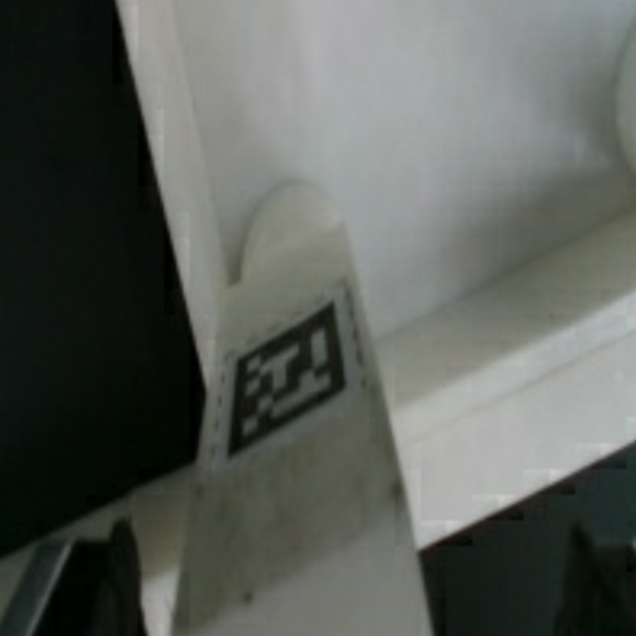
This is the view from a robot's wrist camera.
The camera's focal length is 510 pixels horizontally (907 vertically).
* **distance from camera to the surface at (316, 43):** 138 millimetres
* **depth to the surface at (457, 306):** 157 millimetres
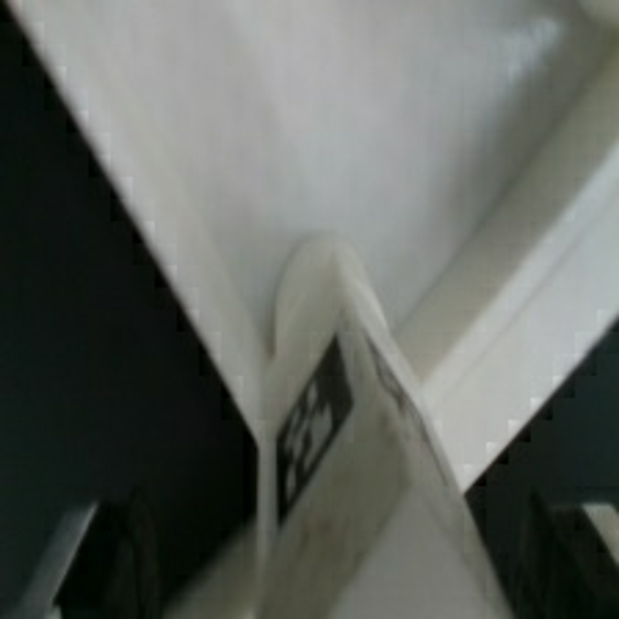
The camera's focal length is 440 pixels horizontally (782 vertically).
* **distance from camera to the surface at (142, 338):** 147 millimetres
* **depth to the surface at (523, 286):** 130 millimetres
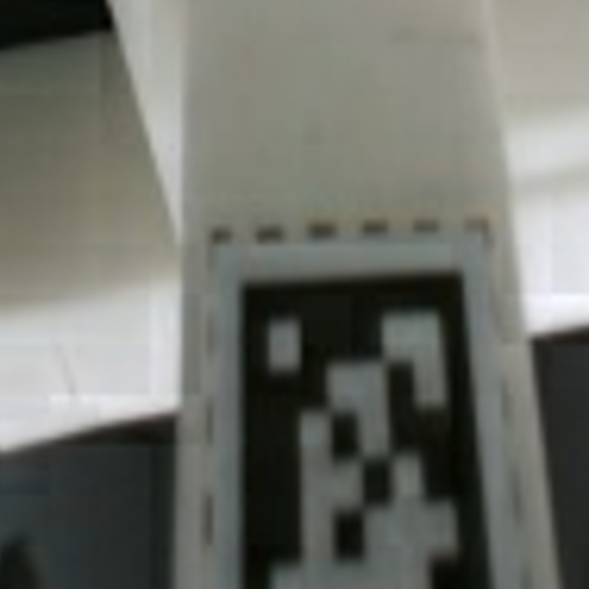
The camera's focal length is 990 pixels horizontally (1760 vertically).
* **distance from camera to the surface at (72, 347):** 152 millimetres
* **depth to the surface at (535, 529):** 70 millimetres
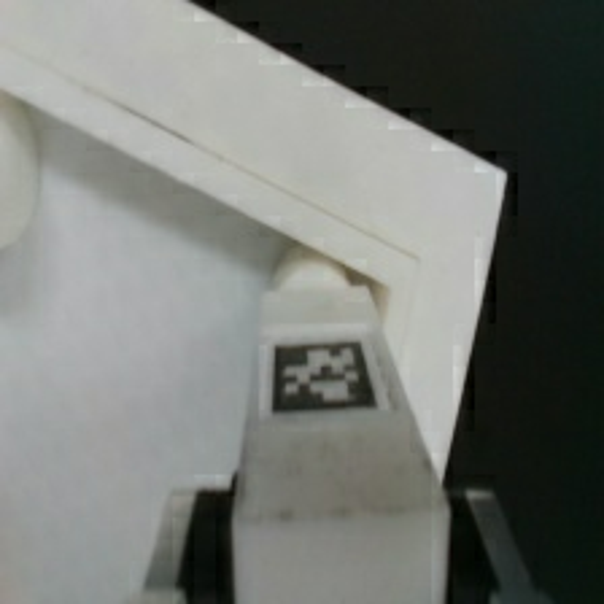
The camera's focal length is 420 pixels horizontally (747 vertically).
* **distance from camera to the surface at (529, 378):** 162 millimetres
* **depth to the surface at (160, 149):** 122 millimetres
